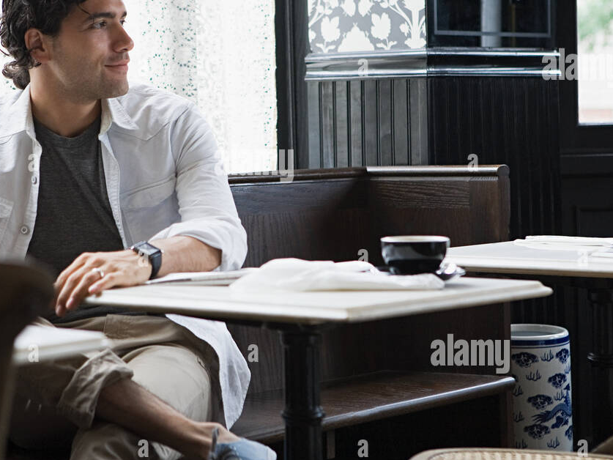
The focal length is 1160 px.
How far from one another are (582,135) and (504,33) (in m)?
0.92

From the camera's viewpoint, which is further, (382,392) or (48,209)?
(382,392)

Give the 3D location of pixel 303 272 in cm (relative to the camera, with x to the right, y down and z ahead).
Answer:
(0, 7, 183)

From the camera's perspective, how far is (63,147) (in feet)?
8.60

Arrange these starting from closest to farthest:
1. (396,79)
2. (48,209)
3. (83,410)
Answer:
1. (83,410)
2. (48,209)
3. (396,79)

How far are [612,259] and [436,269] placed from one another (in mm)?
599

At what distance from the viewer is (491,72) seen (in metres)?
3.75

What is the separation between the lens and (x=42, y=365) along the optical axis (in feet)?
6.98

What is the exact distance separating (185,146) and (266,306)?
1.07 metres

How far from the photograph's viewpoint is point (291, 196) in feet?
10.7

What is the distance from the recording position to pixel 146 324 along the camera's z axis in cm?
249

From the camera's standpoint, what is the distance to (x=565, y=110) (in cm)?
450

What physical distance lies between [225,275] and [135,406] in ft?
0.96

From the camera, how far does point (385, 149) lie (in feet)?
12.5

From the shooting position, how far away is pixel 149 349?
2404mm

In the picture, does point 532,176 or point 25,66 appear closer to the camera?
point 25,66

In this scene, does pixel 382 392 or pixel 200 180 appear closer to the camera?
pixel 200 180

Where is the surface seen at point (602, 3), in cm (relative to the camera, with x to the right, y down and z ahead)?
(114, -88, 451)

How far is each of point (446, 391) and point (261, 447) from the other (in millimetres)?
1073

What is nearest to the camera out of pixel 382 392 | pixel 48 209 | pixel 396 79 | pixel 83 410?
pixel 83 410

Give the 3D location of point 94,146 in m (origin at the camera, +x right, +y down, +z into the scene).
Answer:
(-0.49, -0.19, 2.64)

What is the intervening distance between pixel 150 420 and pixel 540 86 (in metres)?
2.24

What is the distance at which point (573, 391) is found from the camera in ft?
13.8
